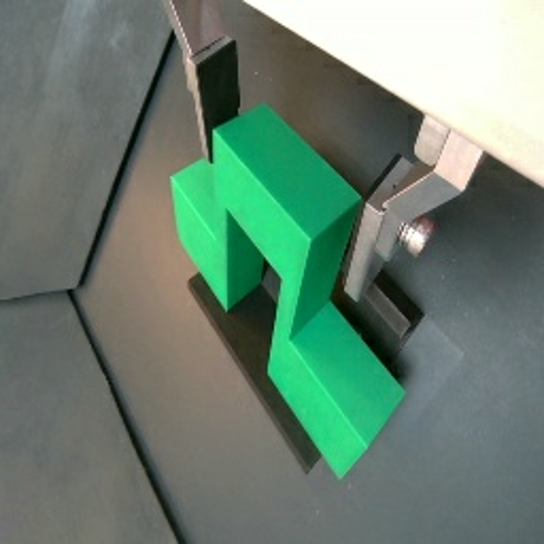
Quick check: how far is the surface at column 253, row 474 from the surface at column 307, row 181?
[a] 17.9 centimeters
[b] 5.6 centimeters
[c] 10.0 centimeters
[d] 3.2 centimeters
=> a
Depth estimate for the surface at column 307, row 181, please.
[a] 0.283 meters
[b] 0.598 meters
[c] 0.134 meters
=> c
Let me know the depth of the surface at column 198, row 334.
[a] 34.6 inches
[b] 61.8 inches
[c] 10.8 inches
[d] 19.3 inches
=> c
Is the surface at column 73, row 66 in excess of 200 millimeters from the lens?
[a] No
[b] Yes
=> b
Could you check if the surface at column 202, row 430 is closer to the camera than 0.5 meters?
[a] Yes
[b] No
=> a
